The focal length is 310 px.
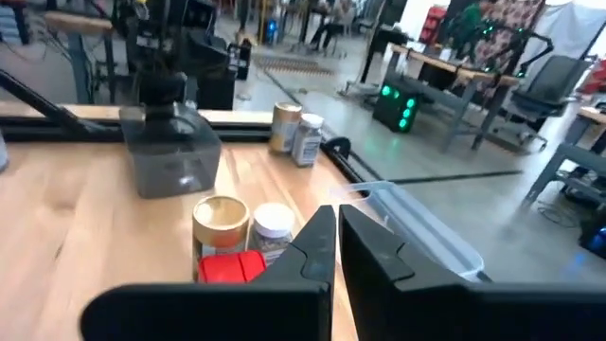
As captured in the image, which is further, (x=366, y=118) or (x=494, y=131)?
(x=494, y=131)

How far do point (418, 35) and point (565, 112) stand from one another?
1924 millimetres

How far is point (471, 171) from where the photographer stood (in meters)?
2.959

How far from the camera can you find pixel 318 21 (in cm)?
511.2

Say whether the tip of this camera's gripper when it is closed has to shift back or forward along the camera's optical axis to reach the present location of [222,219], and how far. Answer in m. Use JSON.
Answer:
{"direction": "forward", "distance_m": 0.209}

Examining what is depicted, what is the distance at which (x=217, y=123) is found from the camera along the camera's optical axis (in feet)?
2.403

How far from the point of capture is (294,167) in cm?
66.1

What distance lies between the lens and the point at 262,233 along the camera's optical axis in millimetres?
327

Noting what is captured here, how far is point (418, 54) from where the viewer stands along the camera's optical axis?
10.663ft

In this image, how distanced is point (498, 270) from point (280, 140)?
5.703 feet

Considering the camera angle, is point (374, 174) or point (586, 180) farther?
point (586, 180)

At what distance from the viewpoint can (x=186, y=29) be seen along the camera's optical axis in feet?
1.413

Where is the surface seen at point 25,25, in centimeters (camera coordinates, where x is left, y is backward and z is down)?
(139.7, -154.5, -73.1)

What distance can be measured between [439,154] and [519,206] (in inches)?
33.90

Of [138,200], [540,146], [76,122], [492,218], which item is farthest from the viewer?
[540,146]

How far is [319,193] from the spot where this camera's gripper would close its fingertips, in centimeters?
48.4

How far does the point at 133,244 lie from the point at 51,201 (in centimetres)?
15.3

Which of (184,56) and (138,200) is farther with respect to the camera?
(138,200)

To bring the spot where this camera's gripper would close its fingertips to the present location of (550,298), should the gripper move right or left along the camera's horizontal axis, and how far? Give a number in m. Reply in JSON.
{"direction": "right", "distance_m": 0.018}

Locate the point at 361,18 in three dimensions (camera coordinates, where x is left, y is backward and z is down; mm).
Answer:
(-916, -4936, -2439)

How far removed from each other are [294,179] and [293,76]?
4139 millimetres

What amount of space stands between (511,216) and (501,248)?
1.765ft

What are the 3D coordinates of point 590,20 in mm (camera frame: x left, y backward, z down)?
(-2943, -3174, -1549)

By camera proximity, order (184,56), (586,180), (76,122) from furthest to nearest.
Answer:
(586,180) → (76,122) → (184,56)

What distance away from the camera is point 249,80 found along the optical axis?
384.4 cm

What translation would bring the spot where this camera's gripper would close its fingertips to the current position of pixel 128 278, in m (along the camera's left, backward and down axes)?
(0.215, -0.250, 0.106)

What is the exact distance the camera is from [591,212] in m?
2.696
